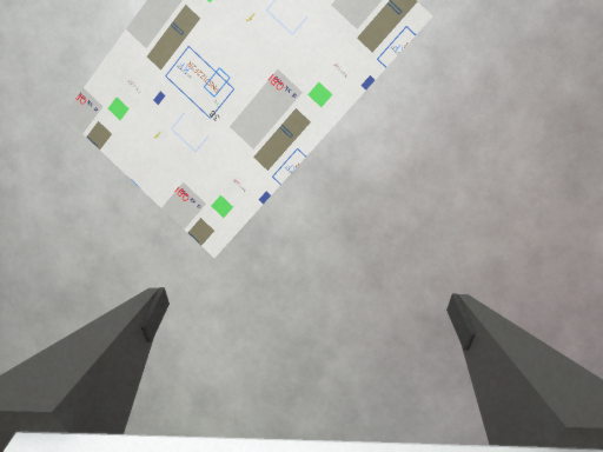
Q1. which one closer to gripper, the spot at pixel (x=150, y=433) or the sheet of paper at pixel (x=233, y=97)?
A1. sheet of paper

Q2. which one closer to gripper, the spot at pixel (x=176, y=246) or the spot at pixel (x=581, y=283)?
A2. spot at pixel (x=176, y=246)

